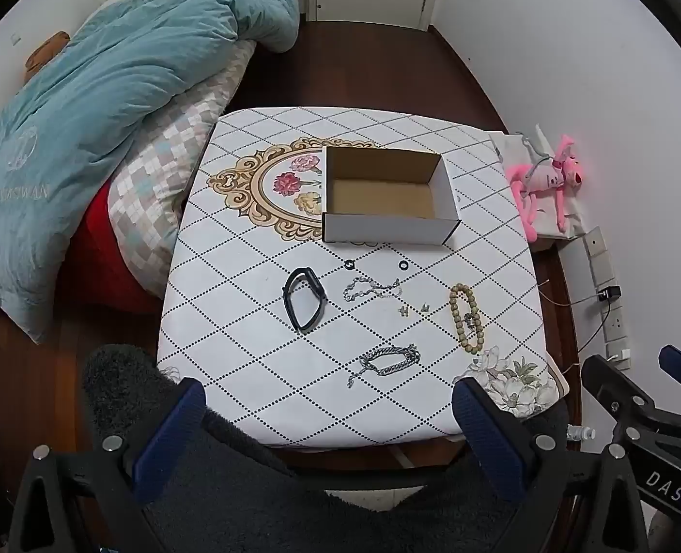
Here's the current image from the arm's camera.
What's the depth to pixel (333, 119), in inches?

20.2 inches.

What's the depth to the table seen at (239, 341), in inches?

13.8 inches.

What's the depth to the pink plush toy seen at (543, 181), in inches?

30.2 inches.

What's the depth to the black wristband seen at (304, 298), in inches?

14.9 inches.

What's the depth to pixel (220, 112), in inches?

21.4 inches.

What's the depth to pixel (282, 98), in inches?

47.1 inches.

